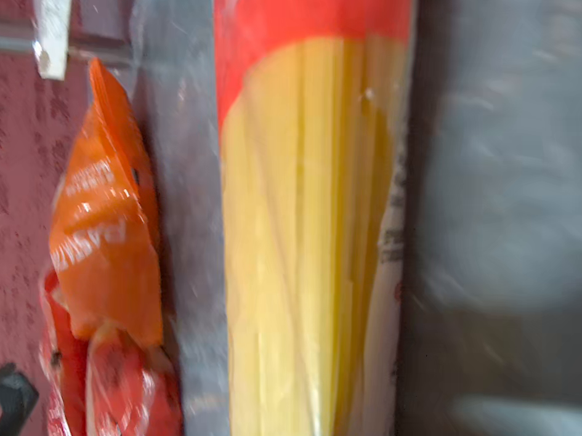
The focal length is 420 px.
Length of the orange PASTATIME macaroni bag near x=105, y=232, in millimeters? ~167 millimeters
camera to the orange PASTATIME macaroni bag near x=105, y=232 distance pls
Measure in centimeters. ~28.6 centimeters
